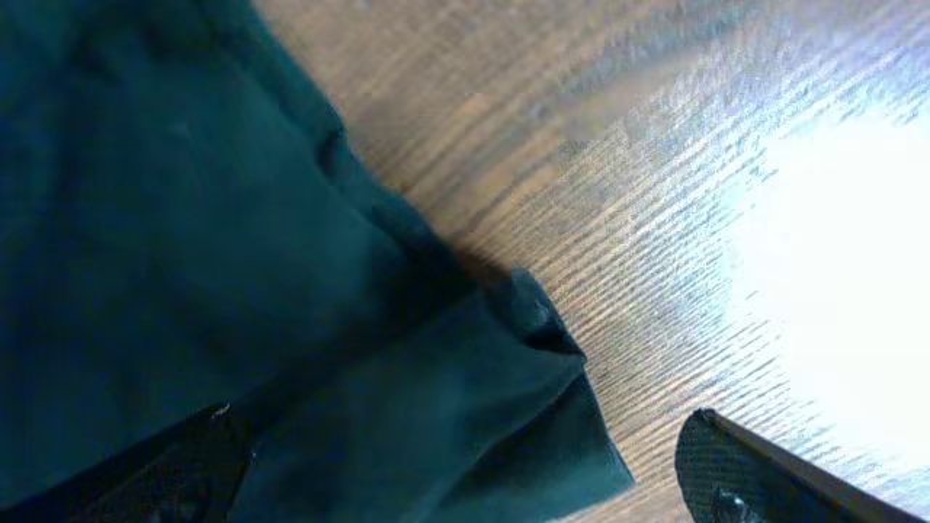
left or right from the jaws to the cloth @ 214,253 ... Left
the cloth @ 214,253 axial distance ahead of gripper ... 5 cm
